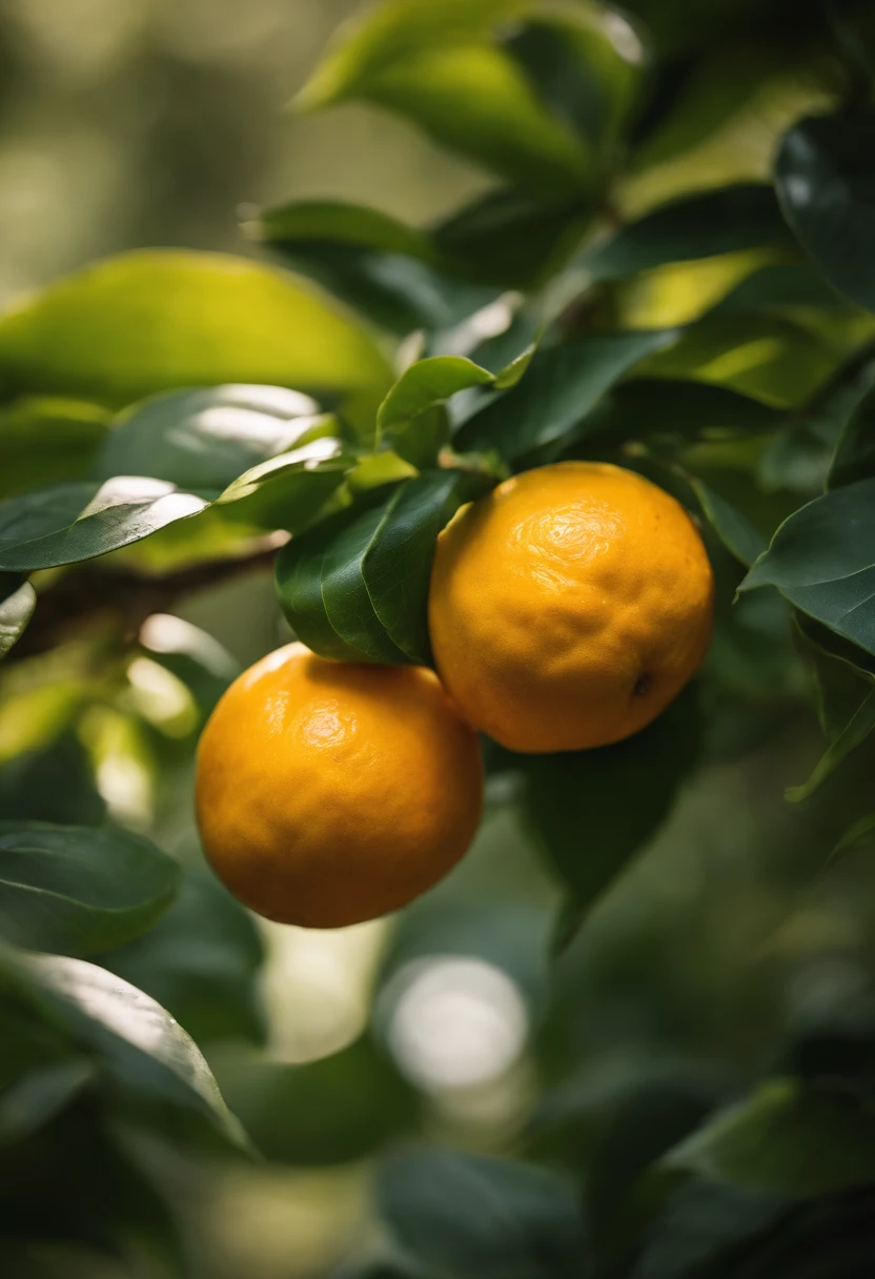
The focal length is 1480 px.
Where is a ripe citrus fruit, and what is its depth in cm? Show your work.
Location: (336, 787)
Edges: (197, 807), (479, 766)
Size in the image = √((479 − 197)² + (807 − 766)²) = 285 px
Real size ≈ 6.1 cm
Distance = focal length × real size ÷ size in the image = 1480 × 6.1 ÷ 285 = 31.7 cm
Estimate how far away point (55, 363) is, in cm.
41.1
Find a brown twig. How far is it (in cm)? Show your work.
Location: (122, 600)
Edges: (12, 649), (276, 554)
Size in the image = √((276 − 12)² + (649 − 554)²) = 281 px
Real size ≈ 7.9 cm
Distance = focal length × real size ÷ size in the image = 1480 × 7.9 ÷ 281 = 41.6 cm
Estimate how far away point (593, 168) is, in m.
0.435
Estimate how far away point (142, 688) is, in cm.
46.9
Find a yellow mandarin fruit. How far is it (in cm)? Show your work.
Location: (569, 608)
Edges: (472, 723), (664, 492)
Size in the image = √((664 − 472)² + (723 − 492)²) = 300 px
Real size ≈ 6.2 cm
Distance = focal length × real size ÷ size in the image = 1480 × 6.2 ÷ 300 = 30.6 cm
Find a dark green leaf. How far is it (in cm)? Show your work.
Location: (371, 265)
Edges: (264, 214), (473, 311)
Size in the image = √((473 − 264)² + (311 − 214)²) = 230 px
Real size ≈ 6.6 cm
Distance = focal length × real size ÷ size in the image = 1480 × 6.6 ÷ 230 = 42.5 cm
